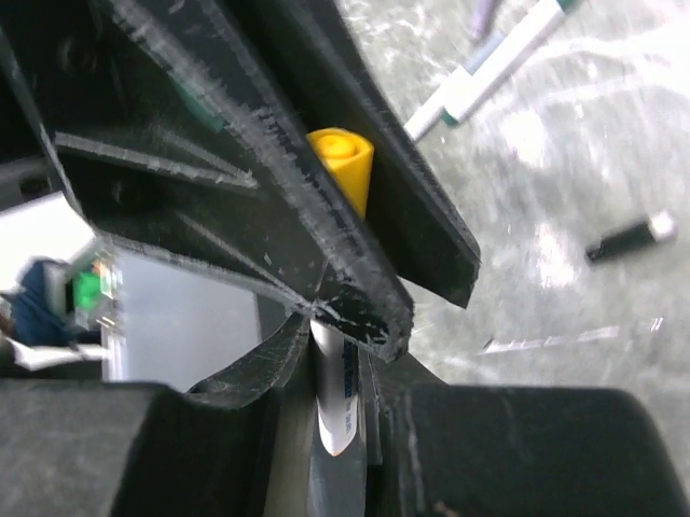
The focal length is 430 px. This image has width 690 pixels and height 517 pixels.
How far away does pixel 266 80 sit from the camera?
0.068 meters

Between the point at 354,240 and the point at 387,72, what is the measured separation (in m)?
0.310

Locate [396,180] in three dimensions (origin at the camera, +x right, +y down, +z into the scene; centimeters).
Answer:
(0.8, -1.4, 7.9)

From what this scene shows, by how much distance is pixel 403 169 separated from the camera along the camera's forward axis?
0.253 feet

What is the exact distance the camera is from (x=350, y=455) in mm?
341

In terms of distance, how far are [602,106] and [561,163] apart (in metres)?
0.036

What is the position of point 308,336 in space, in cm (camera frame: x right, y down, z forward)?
(-1.1, 2.0, 10.8)

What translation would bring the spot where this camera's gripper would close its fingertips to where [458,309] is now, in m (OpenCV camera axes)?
(0.077, 0.018, 0.139)

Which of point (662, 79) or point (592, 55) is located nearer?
point (662, 79)

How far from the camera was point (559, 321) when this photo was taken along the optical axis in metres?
0.244

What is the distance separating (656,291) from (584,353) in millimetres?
49

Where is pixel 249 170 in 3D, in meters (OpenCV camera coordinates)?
(-0.018, -0.015, 0.075)

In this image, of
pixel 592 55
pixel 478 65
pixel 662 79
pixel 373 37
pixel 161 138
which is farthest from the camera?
pixel 373 37

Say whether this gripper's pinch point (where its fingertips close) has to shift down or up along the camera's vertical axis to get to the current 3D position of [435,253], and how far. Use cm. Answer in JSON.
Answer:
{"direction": "up", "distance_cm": 1.9}

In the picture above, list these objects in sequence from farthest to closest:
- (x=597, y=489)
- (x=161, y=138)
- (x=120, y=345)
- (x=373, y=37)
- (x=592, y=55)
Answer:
(x=120, y=345) > (x=373, y=37) > (x=592, y=55) > (x=161, y=138) > (x=597, y=489)

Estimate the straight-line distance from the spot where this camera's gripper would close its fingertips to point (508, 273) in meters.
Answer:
0.156

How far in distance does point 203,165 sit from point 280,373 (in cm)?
4.3

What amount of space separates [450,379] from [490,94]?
7.65 inches

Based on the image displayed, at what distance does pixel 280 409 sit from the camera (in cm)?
6.7

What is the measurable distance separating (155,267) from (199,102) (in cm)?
59.4

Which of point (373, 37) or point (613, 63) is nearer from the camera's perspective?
point (613, 63)

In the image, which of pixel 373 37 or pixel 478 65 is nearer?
pixel 478 65

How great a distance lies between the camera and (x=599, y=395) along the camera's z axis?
0.110ft

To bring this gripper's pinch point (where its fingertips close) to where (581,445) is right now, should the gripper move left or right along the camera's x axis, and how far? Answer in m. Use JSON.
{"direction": "right", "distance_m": 0.022}

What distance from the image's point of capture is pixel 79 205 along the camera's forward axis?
94mm

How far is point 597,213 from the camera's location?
23.4 centimetres

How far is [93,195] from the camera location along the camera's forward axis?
9.5 centimetres
